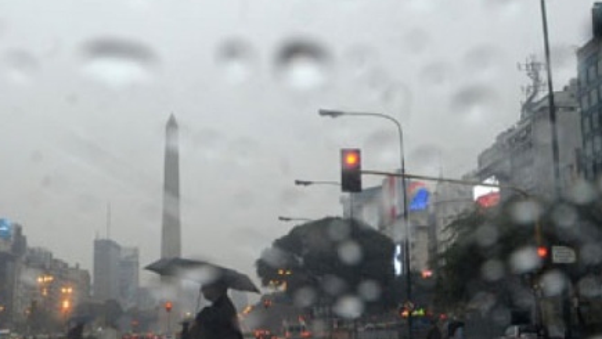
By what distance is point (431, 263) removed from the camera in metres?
67.3

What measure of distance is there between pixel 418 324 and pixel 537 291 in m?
39.1

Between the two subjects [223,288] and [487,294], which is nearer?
[223,288]

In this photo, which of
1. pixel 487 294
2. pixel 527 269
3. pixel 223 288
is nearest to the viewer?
pixel 223 288

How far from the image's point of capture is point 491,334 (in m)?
47.0

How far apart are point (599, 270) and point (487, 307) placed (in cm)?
1043

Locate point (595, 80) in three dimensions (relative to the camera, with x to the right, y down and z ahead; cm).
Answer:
(2465, -743, 7882)

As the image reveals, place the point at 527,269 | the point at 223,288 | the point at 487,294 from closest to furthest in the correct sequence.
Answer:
the point at 223,288 → the point at 527,269 → the point at 487,294

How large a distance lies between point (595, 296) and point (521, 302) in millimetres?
8018

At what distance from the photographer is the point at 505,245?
46.5 metres

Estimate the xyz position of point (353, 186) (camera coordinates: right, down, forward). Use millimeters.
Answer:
(1295, 415, 22850)

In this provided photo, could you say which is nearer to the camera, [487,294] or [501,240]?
[501,240]

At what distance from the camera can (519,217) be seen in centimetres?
4562

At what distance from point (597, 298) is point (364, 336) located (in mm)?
30303

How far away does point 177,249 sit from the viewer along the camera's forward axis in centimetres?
7626

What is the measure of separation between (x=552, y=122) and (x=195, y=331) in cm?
2038

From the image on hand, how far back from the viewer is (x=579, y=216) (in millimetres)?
43870

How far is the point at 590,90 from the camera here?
80313 millimetres

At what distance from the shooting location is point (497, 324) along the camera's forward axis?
50.4 metres

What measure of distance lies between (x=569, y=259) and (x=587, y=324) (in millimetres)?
21339

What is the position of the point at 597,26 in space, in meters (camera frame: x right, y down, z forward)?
(23.75, -11.48, 75.66)

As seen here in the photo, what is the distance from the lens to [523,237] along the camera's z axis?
149 feet
